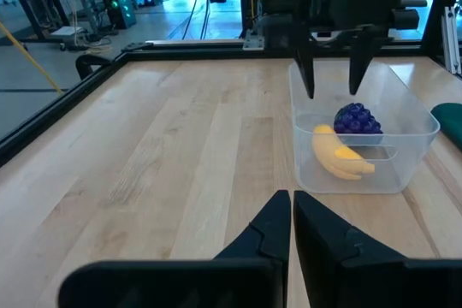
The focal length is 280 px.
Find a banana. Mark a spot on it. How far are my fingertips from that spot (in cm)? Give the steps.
Where the fingertips would meet: at (293, 205), depth ≈ 11.0 cm
Banana: at (338, 158), depth ≈ 26.5 cm
Forward = object depth - fingertip depth = 26.5 - 11.0 = 15.5 cm
Right of the fingertips ≈ 5.8 cm
Down from the fingertips ≈ -1.7 cm
Straight-line distance = sqrt(forward^2 + right^2 + down^2) = sqrt(15.5^2 + 5.8^2 + (-1.7)^2) = 16.6 cm
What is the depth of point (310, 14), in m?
0.308
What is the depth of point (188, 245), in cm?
25.1
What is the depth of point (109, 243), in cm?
25.4
